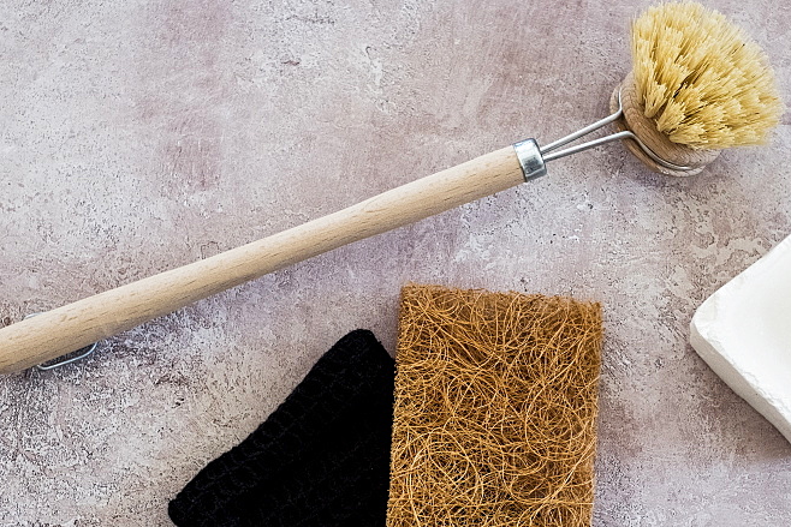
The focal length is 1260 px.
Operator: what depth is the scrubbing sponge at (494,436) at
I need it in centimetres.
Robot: 38.3
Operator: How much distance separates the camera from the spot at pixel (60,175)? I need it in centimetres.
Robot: 40.3
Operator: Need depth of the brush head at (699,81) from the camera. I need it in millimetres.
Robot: 378
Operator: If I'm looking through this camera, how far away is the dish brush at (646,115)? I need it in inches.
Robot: 15.4
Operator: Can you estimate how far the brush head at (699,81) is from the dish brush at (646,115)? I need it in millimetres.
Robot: 21
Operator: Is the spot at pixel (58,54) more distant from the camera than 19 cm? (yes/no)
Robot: yes
